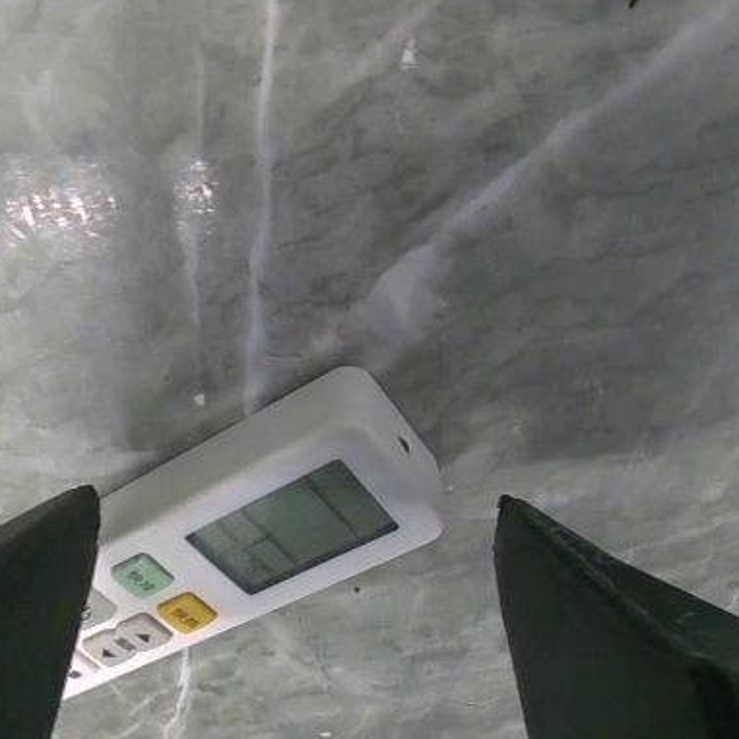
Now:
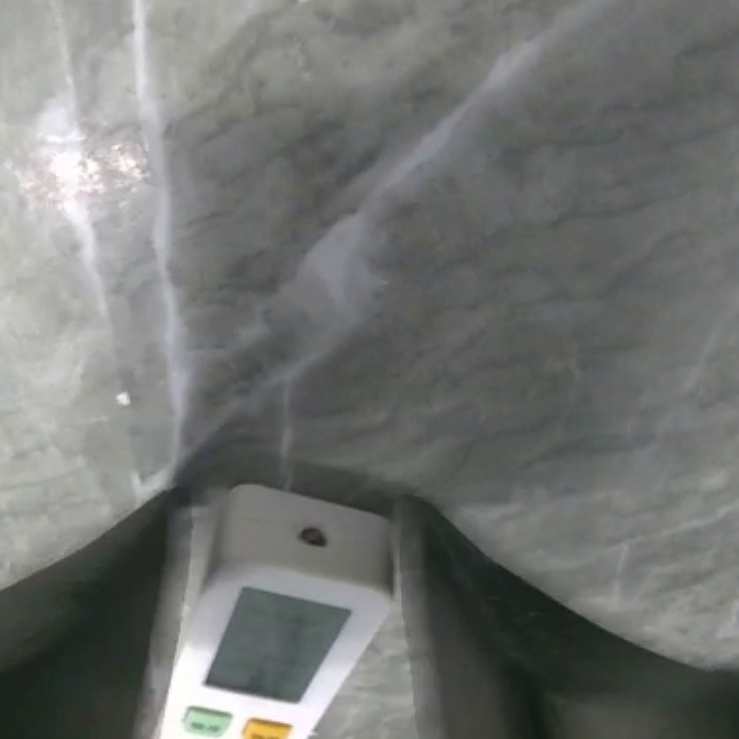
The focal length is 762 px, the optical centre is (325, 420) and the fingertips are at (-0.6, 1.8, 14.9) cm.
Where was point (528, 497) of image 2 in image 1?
[550, 501]
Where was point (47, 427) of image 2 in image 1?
[125, 424]
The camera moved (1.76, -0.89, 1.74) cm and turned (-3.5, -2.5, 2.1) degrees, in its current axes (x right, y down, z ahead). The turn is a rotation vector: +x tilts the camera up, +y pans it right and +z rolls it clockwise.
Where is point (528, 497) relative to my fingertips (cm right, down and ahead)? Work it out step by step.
Same point in image 1: (550, 501)
Lens distortion: small
Without the rotation = (550, 501) rotated by (3.5, 2.5, -2.1) degrees = (588, 446)
Disparity in x = 588 - 528 = 60 px
Pixels from centre = 588 - 325 = 263 px
Depth = (focal length * move right - pixels from centre * move ahead) / disparity = (762 * 1.76 - 263 * 1.74) / 60 = (1341.12 - 457.62) / 60 = 883.5 / 60 = 14.7 cm
Right of the camera = (x - centre x) * depth / focal length = (528 - 325) * 14.7 / 762 = 3.9 cm
Down from the camera = (y - centre y) * depth / focal length = (497 - 420) * 14.7 / 762 = 1.5 cm
Offset = (right, down, depth) - fingertips = (3.9, 1.5, 14.7) - (-0.6, 1.8, 14.9) = (4.5, -0.3, -0.2) cm
Between the fingers? maybe
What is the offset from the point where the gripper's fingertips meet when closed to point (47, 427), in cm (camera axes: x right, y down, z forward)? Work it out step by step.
Same point in image 1: (125, 424)
Lens distortion: small
Without the rotation = (125, 424) rotated by (3.5, 2.5, -2.1) degrees = (159, 384)
Disparity in x = 159 - 47 = 112 px
Pixels from centre = 159 - 325 = -166 px
Depth = (focal length * move right - pixels from centre * move ahead) / disparity = (762 * 1.76 - (-166) * 1.74) / 112 = (1341.12 - (-288.84)) / 112 = 1629.96 / 112 = 14.6 cm
Right of the camera = (x - centre x) * depth / focal length = (47 - 325) * 14.6 / 762 = -5.3 cm
Down from the camera = (y - centre y) * depth / focal length = (427 - 420) * 14.6 / 762 = 0.1 cm
Offset = (right, down, depth) - fingertips = (-5.3, 0.1, 14.6) - (-0.6, 1.8, 14.9) = (-4.7, -1.7, -0.3) cm
Between the fingers? maybe
